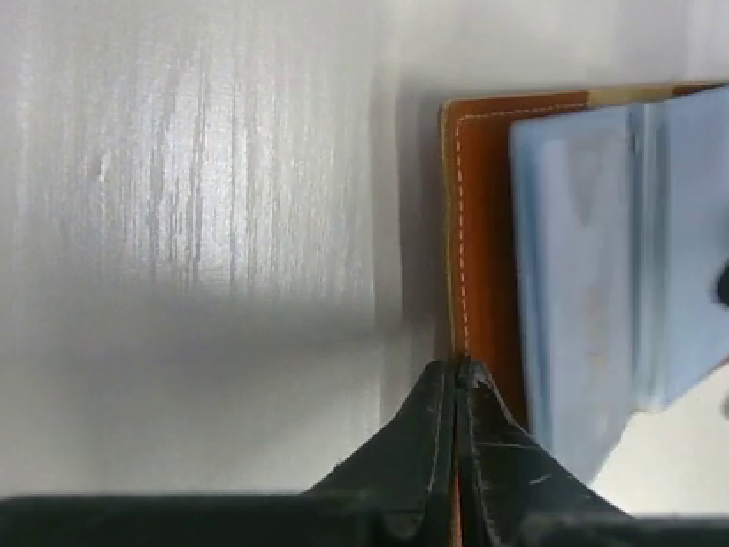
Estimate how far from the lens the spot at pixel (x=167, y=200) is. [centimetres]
11.9 cm
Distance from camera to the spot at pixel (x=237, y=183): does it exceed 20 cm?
no
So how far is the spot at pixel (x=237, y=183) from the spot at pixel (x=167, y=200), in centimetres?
1.3 cm
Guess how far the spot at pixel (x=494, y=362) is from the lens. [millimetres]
159 mm
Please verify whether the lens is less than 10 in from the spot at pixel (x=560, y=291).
yes
